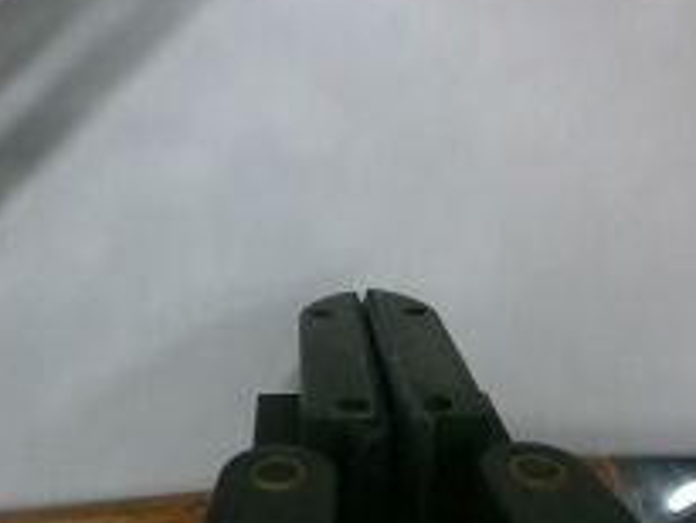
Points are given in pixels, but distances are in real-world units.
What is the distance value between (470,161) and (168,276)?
52 millimetres

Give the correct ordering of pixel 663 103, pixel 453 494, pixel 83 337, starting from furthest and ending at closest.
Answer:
1. pixel 663 103
2. pixel 83 337
3. pixel 453 494

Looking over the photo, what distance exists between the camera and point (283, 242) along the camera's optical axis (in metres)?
0.113

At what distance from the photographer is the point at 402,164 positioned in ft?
0.394

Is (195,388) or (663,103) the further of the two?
(663,103)

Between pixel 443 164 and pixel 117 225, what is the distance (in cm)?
5.2

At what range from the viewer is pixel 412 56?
12.5cm

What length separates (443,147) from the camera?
0.122m

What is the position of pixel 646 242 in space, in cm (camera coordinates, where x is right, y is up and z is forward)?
(4.9, 0.3, 12.5)

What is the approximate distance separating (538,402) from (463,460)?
0.156ft

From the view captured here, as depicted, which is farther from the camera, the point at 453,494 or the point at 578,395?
the point at 578,395

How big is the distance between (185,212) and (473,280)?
0.151 ft

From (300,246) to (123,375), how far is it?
0.107 feet

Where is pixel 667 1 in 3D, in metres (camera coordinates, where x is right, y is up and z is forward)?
(0.056, 0.046, 0.137)

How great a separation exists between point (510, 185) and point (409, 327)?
4.4 centimetres

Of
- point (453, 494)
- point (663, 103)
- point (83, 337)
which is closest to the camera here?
point (453, 494)

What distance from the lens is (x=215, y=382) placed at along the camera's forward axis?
0.106 metres

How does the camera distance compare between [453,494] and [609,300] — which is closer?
[453,494]

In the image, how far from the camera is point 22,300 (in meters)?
0.104

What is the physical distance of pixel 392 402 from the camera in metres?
0.078

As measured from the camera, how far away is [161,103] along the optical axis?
0.115 m

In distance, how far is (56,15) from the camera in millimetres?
115

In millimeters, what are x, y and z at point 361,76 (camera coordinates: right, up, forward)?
(2, 30, 122)
